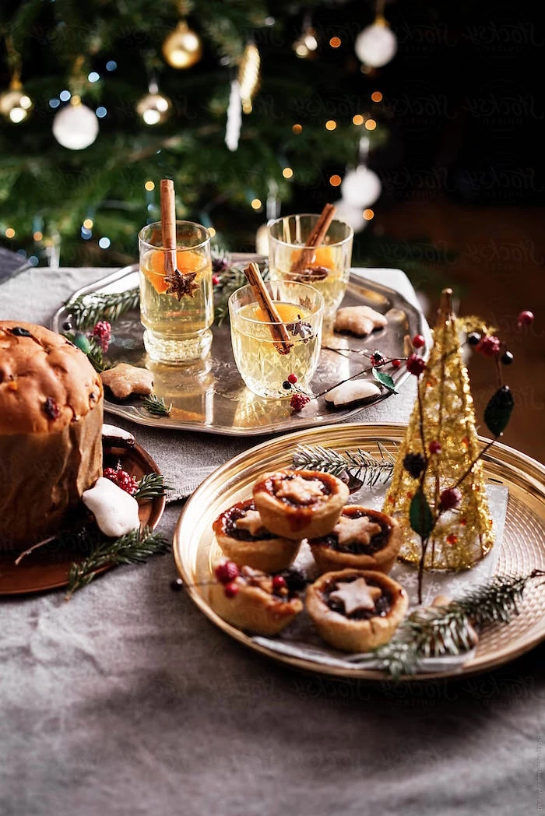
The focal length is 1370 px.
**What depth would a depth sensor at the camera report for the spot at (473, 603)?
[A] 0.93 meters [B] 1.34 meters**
A

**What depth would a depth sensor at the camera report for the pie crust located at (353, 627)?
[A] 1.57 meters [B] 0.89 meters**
B

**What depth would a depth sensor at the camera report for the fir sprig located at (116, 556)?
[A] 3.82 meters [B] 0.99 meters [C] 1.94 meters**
B

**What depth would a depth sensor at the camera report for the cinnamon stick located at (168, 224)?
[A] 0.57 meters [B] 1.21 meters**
B

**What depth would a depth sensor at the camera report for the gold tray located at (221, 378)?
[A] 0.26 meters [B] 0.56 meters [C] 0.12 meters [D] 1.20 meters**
D

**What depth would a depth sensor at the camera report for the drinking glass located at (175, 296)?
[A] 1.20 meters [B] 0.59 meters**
A

